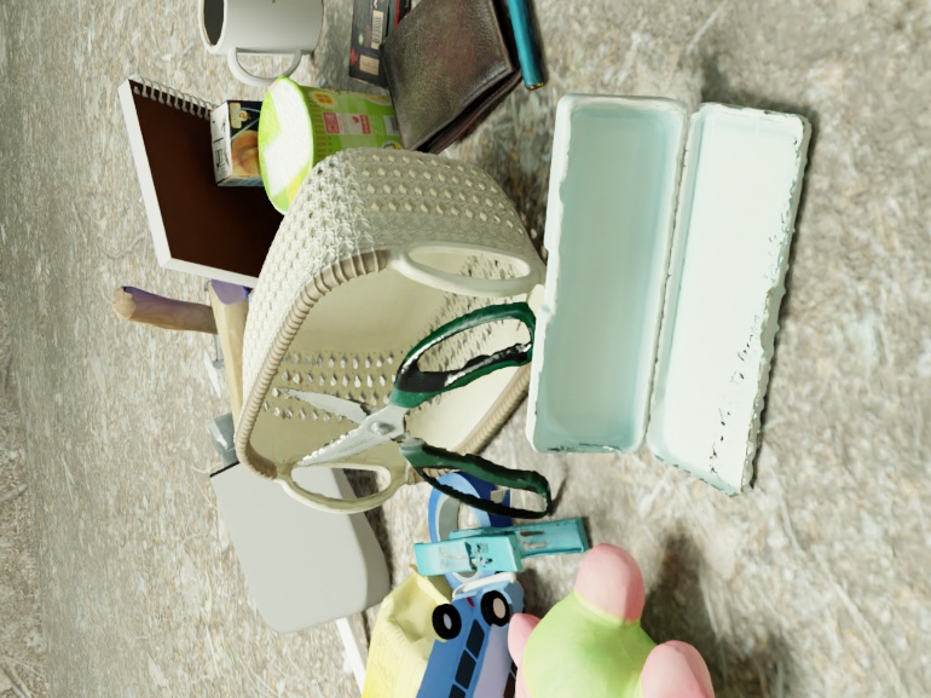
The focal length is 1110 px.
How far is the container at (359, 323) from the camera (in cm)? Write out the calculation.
Edges: (371, 148), (371, 510)
Physical span ≈ 24.0 cm
Span in the image = 510 − 148 = 362 px
Depth = focal length × physical span / span in the image = 1110 × 24.0 / 362 = 73.6 cm
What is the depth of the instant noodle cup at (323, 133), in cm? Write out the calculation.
Edges: (257, 145), (403, 145)
Physical span ≈ 10.9 cm
Span in the image = 403 − 257 = 146 px
Depth = focal length × physical span / span in the image = 1110 × 10.9 / 146 = 82.9 cm
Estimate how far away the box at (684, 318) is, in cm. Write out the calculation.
Edges: (680, 101), (626, 451)
Physical span ≈ 18.3 cm
Span in the image = √((680 − 626)² + (451 − 101)²) = 354 px
Depth = focal length × physical span / span in the image = 1110 × 18.3 / 354 = 57.4 cm
